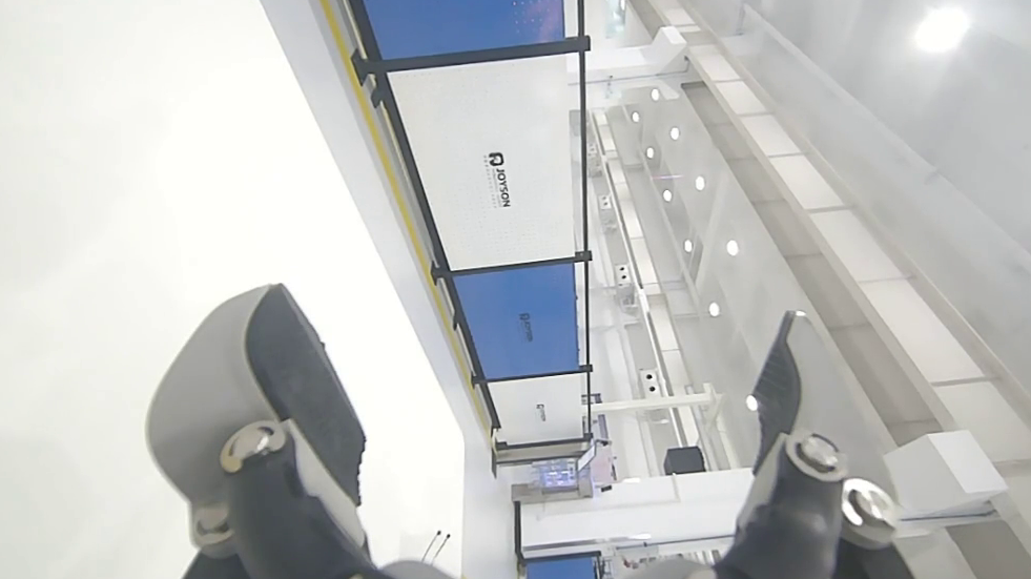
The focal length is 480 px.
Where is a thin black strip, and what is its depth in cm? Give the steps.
Pixel: (538, 47)
Endpoints: (360, 71), (589, 39)
Apparent size = √((589 − 360)² + (71 − 39)²) = 231 px
Real size ≈ 101.1 cm
Distance = focal length × real size ÷ apparent size = 480 × 101.1 ÷ 231 = 210.1 cm
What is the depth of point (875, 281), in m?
3.187
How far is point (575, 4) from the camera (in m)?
2.073
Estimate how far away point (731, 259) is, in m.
4.951
